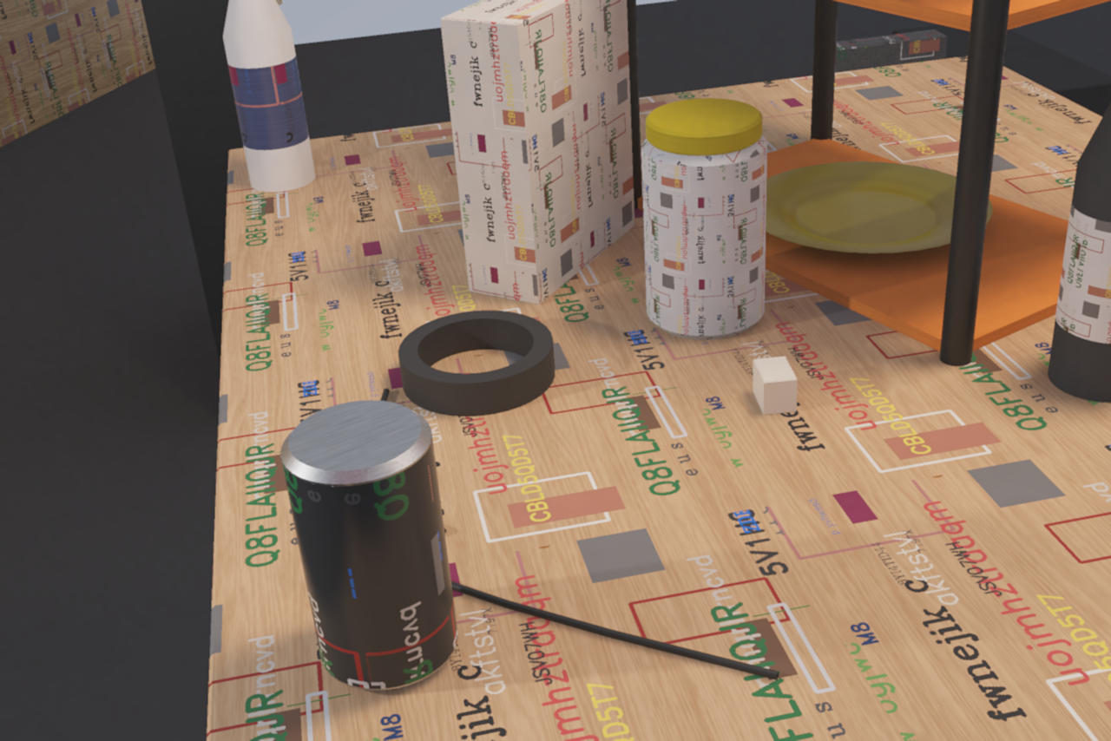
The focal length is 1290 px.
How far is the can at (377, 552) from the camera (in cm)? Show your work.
Actual span ≈ 13.3 cm
Edges: (348, 403), (404, 686)
Span in the image = sqrt((404 - 348)^2 + (686 - 403)^2) = 288 px
Depth = focal length * actual span / span in the image = 1290 * 13.3 / 288 = 59.6 cm
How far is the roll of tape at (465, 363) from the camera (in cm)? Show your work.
Actual span ≈ 9.7 cm
Edges: (401, 372), (553, 353)
Span in the image = sqrt((553 - 401)^2 + (372 - 353)^2) = 153 px
Depth = focal length * actual span / span in the image = 1290 * 9.7 / 153 = 81.8 cm
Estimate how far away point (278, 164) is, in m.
1.166
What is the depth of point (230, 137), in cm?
227.4
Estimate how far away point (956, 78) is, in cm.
134.6
